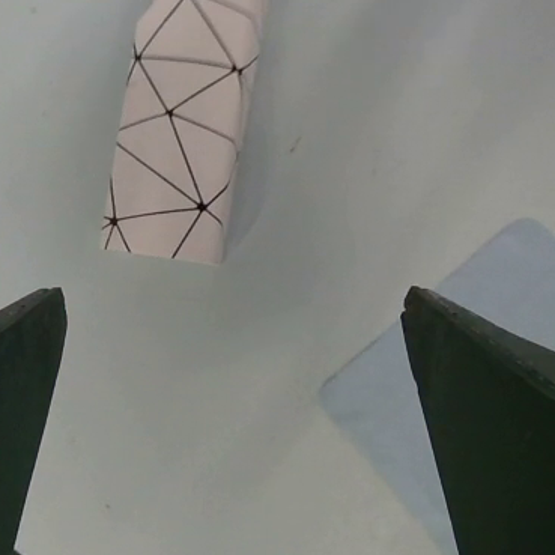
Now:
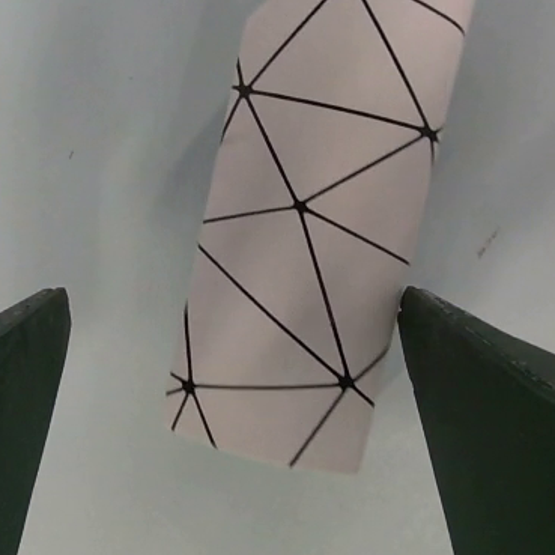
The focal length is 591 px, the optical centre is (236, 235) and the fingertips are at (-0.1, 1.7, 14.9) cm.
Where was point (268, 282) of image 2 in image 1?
[155, 157]
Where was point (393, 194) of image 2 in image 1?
[219, 103]
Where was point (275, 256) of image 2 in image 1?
[158, 142]
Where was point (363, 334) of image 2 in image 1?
[210, 179]
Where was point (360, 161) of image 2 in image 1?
[199, 86]
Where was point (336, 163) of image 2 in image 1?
[187, 88]
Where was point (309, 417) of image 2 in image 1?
[182, 228]
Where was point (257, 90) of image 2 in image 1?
[144, 57]
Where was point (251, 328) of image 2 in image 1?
[148, 182]
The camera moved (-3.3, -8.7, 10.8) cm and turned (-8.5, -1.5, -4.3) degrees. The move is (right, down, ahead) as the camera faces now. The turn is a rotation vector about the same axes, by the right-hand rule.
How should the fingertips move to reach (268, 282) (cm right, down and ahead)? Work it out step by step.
Same point in image 1: (155, 157)
Lens distortion: small
Without the rotation = (155, 157) rotated by (8.5, 1.5, 4.3) degrees = (178, 60)
Shift in y = 60 - 282 = -222 px
Pixels from centre = 60 - 235 = -175 px
Depth = (focal length · move down - pixels from centre · move ahead) / shift = (591 · (-8.7) - (-175) · 10.8) / (-222) = (-5141.7 - (-1890)) / (-222) = -3251.7 / (-222) = 14.6 cm
Right of the camera = (x - centre x) · depth / focal length = (268 - 236) · 14.6 / 591 = 0.8 cm
Down from the camera = (y - centre y) · depth / focal length = (282 - 235) · 14.6 / 591 = 1.2 cm
From the fingertips = (right, down, depth) - fingertips = (0.8, 1.2, 14.6) - (-0.1, 1.7, 14.9) = (0.9, -0.5, -0.3) cm
Is that point where the fingertips would close? yes
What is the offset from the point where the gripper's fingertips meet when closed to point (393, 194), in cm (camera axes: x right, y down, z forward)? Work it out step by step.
Same point in image 1: (219, 103)
Lens distortion: small
Without the rotation = (219, 103) rotated by (8.5, 1.5, 4.3) degrees = (248, 7)
Shift in y = 7 - 194 = -187 px
Pixels from centre = 7 - 235 = -228 px
Depth = (focal length · move down - pixels from centre · move ahead) / shift = (591 · (-8.7) - (-228) · 10.8) / (-187) = (-5141.7 - (-2462.4)) / (-187) = -2679.3 / (-187) = 14.3 cm
Right of the camera = (x - centre x) · depth / focal length = (393 - 236) · 14.3 / 591 = 3.8 cm
Down from the camera = (y - centre y) · depth / focal length = (194 - 235) · 14.3 / 591 = -1.0 cm
From the fingertips = (right, down, depth) - fingertips = (3.8, -1.0, 14.3) - (-0.1, 1.7, 14.9) = (3.9, -2.7, -0.6) cm
Is that point where the fingertips would close? no
